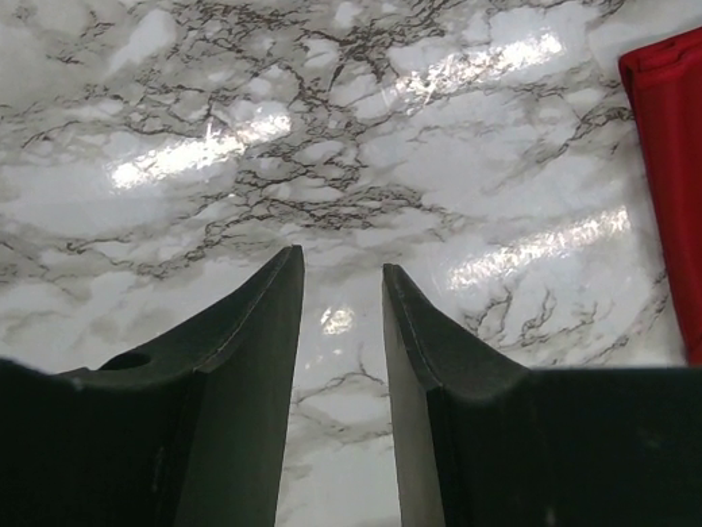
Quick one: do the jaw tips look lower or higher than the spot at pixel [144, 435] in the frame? higher
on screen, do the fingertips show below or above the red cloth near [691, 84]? below
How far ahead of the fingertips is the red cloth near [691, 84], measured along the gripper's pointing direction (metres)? 0.154 metres
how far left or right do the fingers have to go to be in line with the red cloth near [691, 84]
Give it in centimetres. right 18.9 centimetres
